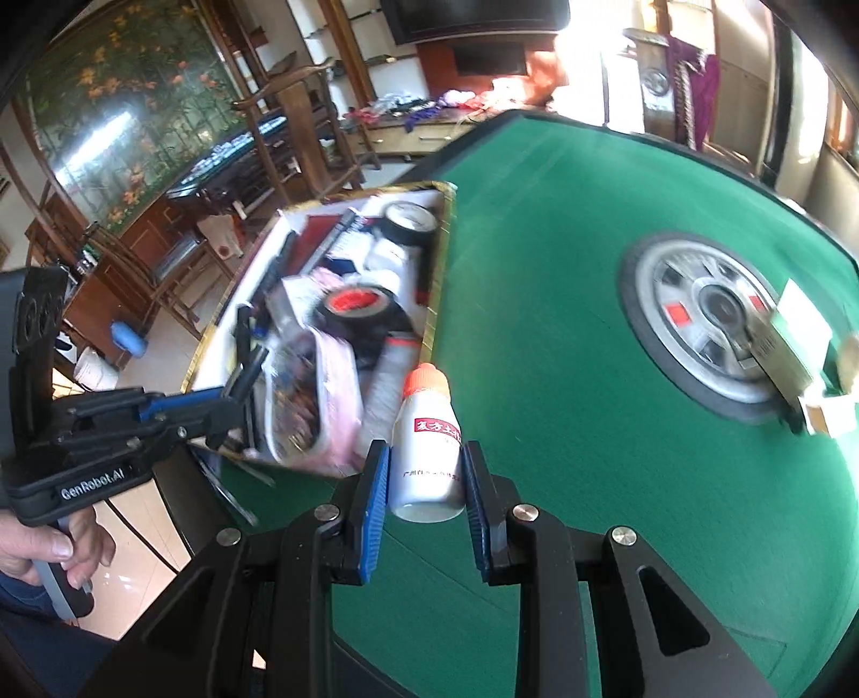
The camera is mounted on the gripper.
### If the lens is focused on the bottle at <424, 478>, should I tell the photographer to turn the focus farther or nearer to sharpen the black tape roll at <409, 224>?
farther

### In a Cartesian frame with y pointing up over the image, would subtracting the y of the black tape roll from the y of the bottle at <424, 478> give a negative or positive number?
negative

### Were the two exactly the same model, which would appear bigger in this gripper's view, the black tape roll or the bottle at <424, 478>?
the bottle

